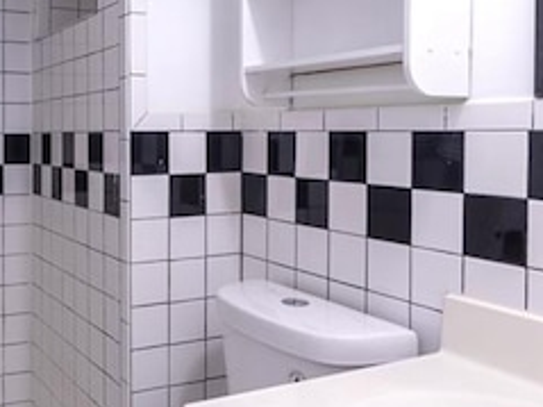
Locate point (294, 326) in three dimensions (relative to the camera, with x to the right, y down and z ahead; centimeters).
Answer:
(3, 24, 136)

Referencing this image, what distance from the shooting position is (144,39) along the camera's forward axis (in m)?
1.61

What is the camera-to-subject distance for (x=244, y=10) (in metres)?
1.57

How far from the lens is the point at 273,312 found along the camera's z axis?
4.71 ft

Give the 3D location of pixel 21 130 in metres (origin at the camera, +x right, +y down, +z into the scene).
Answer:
(-0.95, -0.28, 2.26)

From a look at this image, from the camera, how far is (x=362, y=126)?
146cm

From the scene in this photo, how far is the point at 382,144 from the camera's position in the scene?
56.1 inches

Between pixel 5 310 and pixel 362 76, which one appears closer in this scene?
pixel 362 76

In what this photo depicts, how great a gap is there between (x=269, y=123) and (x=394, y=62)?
1.32ft

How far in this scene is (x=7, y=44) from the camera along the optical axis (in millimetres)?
2196

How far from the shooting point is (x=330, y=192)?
1.55 meters

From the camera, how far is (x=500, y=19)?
1262 millimetres

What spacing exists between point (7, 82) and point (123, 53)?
860 mm

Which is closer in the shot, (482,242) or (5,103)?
(482,242)

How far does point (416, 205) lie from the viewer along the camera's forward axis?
1374 mm

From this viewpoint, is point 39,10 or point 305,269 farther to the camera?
point 39,10

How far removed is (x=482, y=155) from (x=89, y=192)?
1.07 m

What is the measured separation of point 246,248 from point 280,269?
0.49 feet

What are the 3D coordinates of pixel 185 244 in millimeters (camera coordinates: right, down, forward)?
(-242, 109, 1730)

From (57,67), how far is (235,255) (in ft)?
2.94

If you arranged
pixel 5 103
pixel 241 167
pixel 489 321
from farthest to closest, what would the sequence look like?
pixel 5 103
pixel 241 167
pixel 489 321

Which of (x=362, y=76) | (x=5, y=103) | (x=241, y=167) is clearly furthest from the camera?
(x=5, y=103)

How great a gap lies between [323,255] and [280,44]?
0.54 meters
